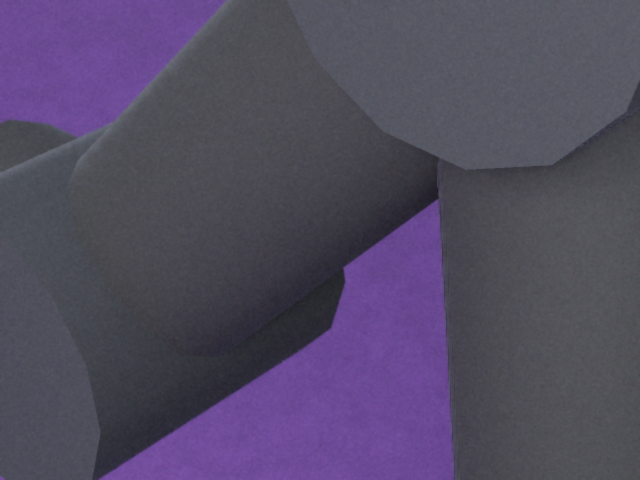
### If you stretched a string from the surface at (329,313) straight to the surface at (383,444), how long would it be (mm)? Digits only.
1095

### Depth reading at the surface at (383,444) (mm)? Digits only.
1635

### Could you estimate how much farther the surface at (51,362) is from the camera than the surface at (419,6) (mm)? Digits only.
148

### the depth at the surface at (254,277) (mm)? Digits only.
451

### What's the camera's distance to the surface at (345,329) (mm)? Digits only.
1807

### Find the distance between the surface at (121,477) and the camera. Measure in mm. Digits only.
1577

### distance camera the surface at (329,313)
Measure in mm. Digits only.
559

### How far apart are the surface at (51,362) and the surface at (419,6) in real space, point to point (mm)? Digits only.
203

